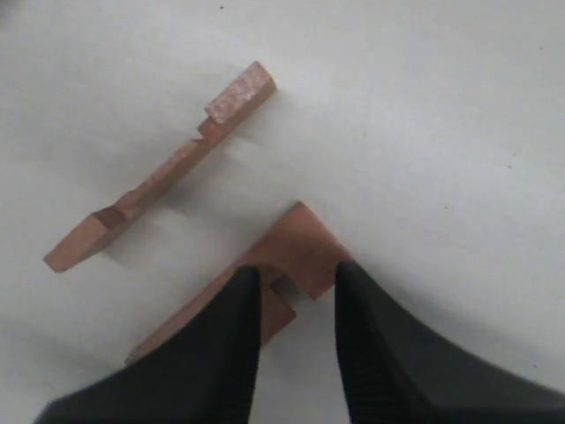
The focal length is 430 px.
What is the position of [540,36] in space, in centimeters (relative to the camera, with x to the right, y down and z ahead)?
(7.7, -4.7, 13.0)

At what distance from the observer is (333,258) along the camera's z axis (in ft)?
0.441

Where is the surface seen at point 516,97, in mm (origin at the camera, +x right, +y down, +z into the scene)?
(71, -29, 132)

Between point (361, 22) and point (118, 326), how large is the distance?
12.3cm

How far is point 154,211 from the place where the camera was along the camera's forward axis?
0.139 metres

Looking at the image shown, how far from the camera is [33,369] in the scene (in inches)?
5.74

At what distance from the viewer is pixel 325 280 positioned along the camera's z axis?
13.5 cm

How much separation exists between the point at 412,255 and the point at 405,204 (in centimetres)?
1.7

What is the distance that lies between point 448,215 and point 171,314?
3.71 inches

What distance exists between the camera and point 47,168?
138 mm

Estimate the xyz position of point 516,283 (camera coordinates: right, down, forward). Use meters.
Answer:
(0.074, 0.028, 0.139)

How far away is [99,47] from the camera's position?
13.4 centimetres

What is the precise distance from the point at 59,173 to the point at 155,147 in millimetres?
32

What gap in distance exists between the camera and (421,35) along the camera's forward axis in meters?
0.131

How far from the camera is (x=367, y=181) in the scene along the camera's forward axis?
0.447 ft

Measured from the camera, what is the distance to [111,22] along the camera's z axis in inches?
5.23

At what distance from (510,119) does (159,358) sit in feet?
0.392

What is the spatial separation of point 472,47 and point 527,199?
1.95 inches
